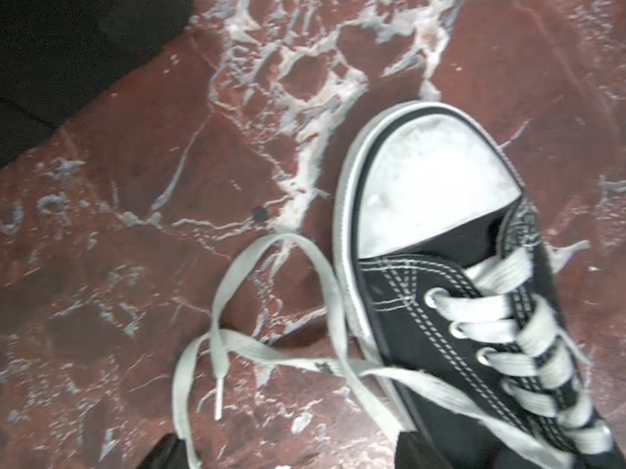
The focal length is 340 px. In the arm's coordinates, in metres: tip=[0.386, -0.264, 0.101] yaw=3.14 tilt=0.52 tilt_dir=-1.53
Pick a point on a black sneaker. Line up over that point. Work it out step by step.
Black sneaker: at (444, 272)
Going straight down, the gripper lands at: (294, 366)
Error right in the image ≈ 0.063 m
Error up in the image ≈ 0.044 m
Image right, in the arm's axes = (cos(yaw), sin(yaw)) = (cos(3.14), sin(3.14)) = (-1.000, 0.002)
Image up, in the arm's axes = (-sin(yaw), cos(yaw)) = (-0.002, -1.000)
Move = error right * image right + error up * image up = 0.063 * (-1.000, 0.002) + 0.044 * (-0.002, -1.000) = (-0.063, -0.044) m
New position = tip + move = (0.386, -0.264) + (-0.063, -0.044) = (0.323, -0.308) m
Distance to move = sqrt((-0.063)^2 + (-0.044)^2) = 0.077 m
Lined up already (within 0.02 m)? 0.077 >= 0.02, so no
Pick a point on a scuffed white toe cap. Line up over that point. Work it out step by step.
Scuffed white toe cap: at (440, 180)
Going straight down, the gripper lands at: (294, 366)
Error right in the image ≈ 0.061 m
Error up in the image ≈ 0.079 m
Image right, in the arm's axes = (cos(yaw), sin(yaw)) = (cos(3.14), sin(3.14)) = (-1.000, 0.002)
Image up, in the arm's axes = (-sin(yaw), cos(yaw)) = (-0.002, -1.000)
Move = error right * image right + error up * image up = 0.061 * (-1.000, 0.002) + 0.079 * (-0.002, -1.000) = (-0.061, -0.079) m
New position = tip + move = (0.386, -0.264) + (-0.061, -0.079) = (0.325, -0.343) m
Distance to move = sqrt((-0.061)^2 + (-0.079)^2) = 0.100 m
Lined up already (within 0.02 m)? 0.100 >= 0.02, so no
